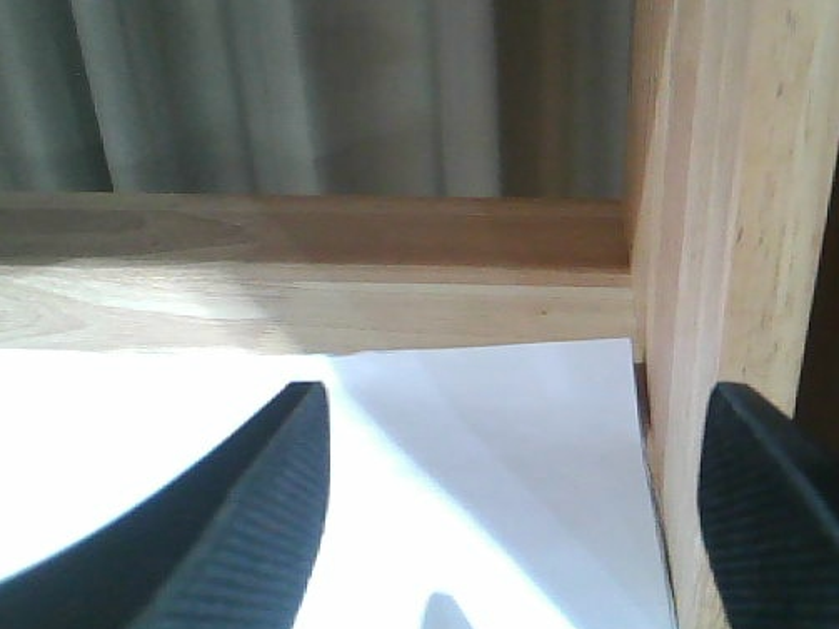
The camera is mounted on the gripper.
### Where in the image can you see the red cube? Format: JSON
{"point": null}

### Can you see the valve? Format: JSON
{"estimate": false}

